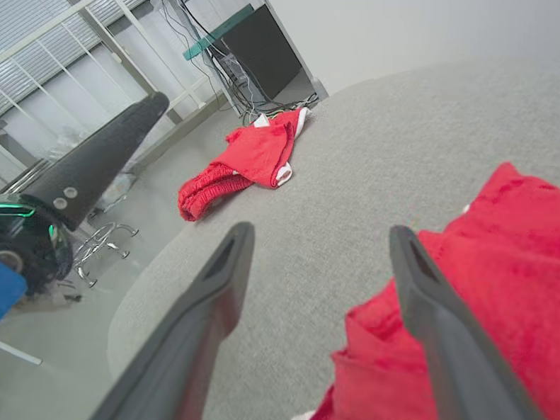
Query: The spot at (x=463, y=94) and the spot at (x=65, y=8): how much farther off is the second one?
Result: 229.7 cm.
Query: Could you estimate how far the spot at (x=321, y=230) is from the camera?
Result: 23.9 cm.
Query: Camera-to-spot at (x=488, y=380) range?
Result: 5.8 cm.
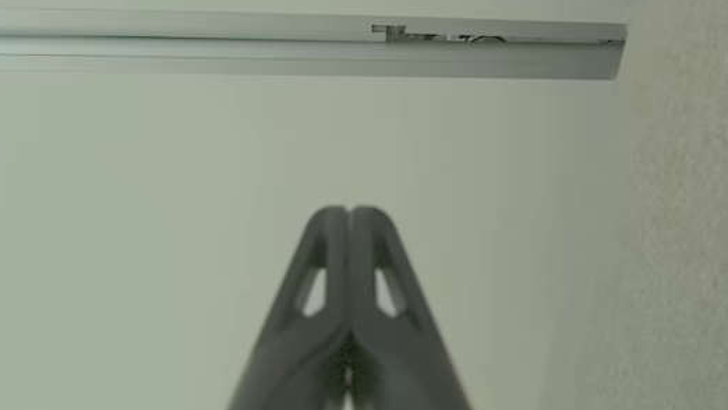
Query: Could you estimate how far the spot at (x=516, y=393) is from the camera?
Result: 103.6 cm.
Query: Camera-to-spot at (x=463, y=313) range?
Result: 93.2 cm.
